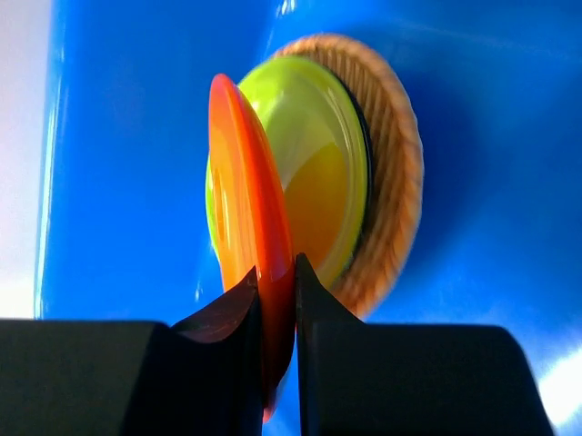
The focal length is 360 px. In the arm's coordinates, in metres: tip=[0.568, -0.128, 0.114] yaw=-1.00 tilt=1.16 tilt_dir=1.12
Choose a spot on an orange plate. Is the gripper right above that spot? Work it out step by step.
Orange plate: at (257, 202)
Going straight down, the gripper lands at: (362, 254)
Offset right in the image ≈ 0.020 m (measured in the arm's xy plane; from this camera angle, the point appears left of the landing spot)
Offset up in the image ≈ 0.023 m
Image right, in the arm's axes = (cos(yaw), sin(yaw)) = (cos(-1.00), sin(-1.00)) = (0.540, -0.841)
Image up, in the arm's axes = (-sin(yaw), cos(yaw)) = (0.841, 0.540)
Move = offset right × image right + offset up × image up = 0.020 × (0.540, -0.841) + 0.023 × (0.841, 0.540) = (0.030, -0.004) m
Target = tip + move = (0.568, -0.128) + (0.030, -0.004) = (0.598, -0.132) m
Distance to move = √(0.030² + (-0.004)²) = 0.030 m
Lined up (within 0.02 m)? 0.030 ≥ 0.02, so no
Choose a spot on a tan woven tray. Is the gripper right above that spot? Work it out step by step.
Tan woven tray: at (388, 231)
Going straight down, the gripper lands at: (362, 254)
Offset right in the image ≈ 0.017 m
Offset up in the image ≈ 0.013 m
Image right, in the arm's axes = (cos(yaw), sin(yaw)) = (cos(-1.00), sin(-1.00)) = (0.540, -0.841)
Image up, in the arm's axes = (-sin(yaw), cos(yaw)) = (0.841, 0.540)
Move = offset right × image right + offset up × image up = 0.017 × (0.540, -0.841) + 0.013 × (0.841, 0.540) = (0.020, -0.007) m
Target = tip + move = (0.568, -0.128) + (0.020, -0.007) = (0.588, -0.135) m
Distance to move = √(0.020² + (-0.007)²) = 0.021 m
Lined up (within 0.02 m)? 0.021 ≥ 0.02, so no
